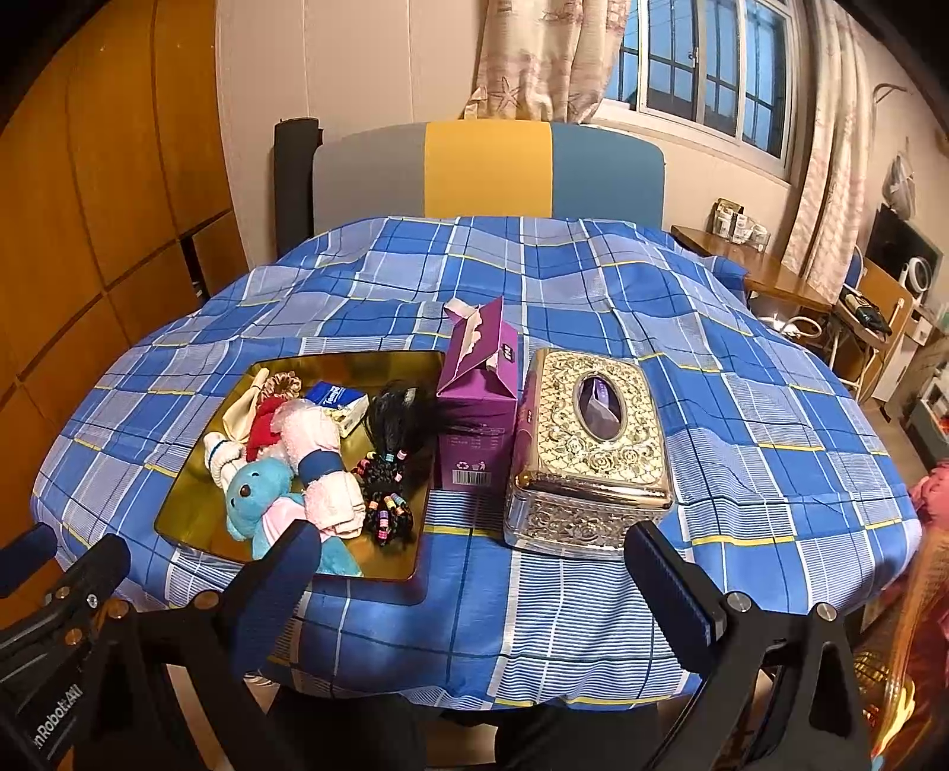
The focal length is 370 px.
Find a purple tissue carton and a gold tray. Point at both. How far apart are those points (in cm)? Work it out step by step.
Purple tissue carton: pixel (473, 394), depth ≈ 26.3 cm
Gold tray: pixel (189, 518), depth ≈ 29.6 cm
Gap across the image ≈ 33.0 cm
Depth gap = 29.6 - 26.3 = 3.3 cm
Straight-line distance = sqrt(gap across the image^2 + depth gap^2) = sqrt(33.0^2 + 3.3^2) = 33.2 cm
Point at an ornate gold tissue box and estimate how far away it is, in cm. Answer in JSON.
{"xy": [588, 470], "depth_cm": 23.4}
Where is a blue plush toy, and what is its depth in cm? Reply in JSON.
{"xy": [261, 504], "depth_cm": 26.5}
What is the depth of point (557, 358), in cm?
33.0
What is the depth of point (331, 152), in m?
0.89
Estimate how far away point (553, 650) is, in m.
0.23
